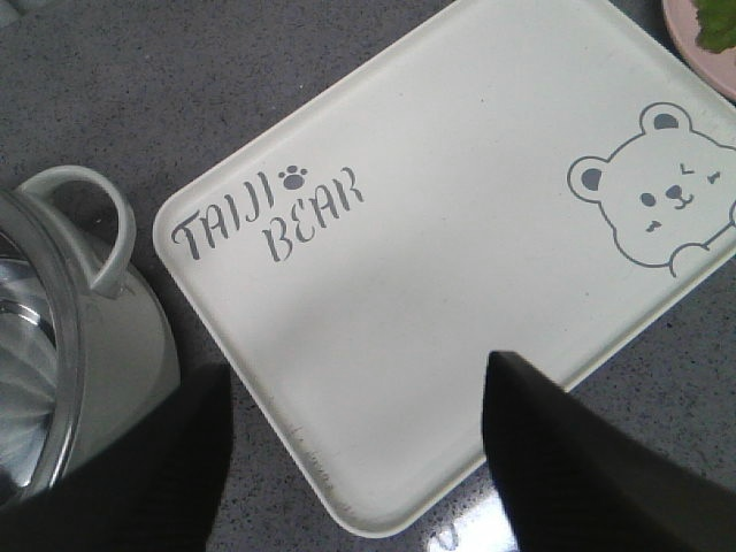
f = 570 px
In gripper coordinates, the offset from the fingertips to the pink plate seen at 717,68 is 26 centimetres to the right, 4 centimetres up and 31 centimetres forward.
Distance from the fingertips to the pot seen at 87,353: 18 centimetres.
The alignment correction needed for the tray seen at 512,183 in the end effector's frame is 11 centimetres to the right and 3 centimetres down.
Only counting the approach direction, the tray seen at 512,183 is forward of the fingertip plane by 29 centimetres.
